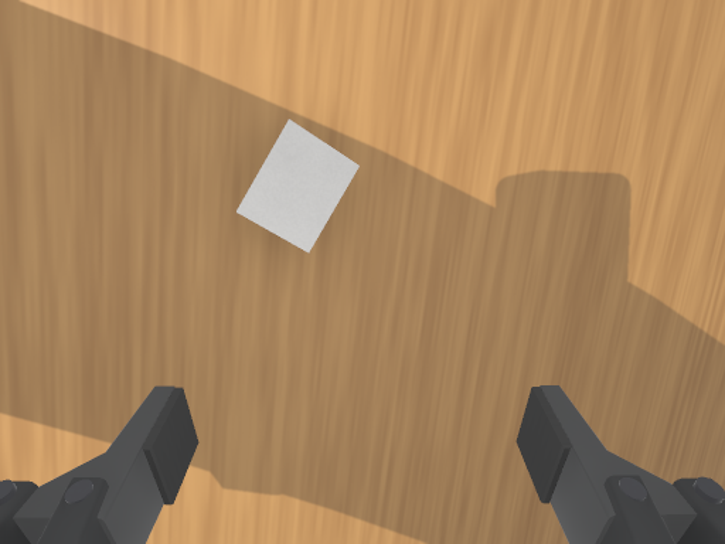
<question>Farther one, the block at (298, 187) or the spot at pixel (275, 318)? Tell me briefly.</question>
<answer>the spot at pixel (275, 318)</answer>
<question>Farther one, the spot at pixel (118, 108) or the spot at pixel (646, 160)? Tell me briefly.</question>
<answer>the spot at pixel (646, 160)</answer>
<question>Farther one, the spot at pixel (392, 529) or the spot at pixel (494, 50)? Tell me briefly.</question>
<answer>the spot at pixel (392, 529)</answer>
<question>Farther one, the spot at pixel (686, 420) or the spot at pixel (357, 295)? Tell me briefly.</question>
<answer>the spot at pixel (686, 420)</answer>
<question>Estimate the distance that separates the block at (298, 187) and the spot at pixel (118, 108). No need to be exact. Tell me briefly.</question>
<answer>Somewhere around 6 centimeters.</answer>
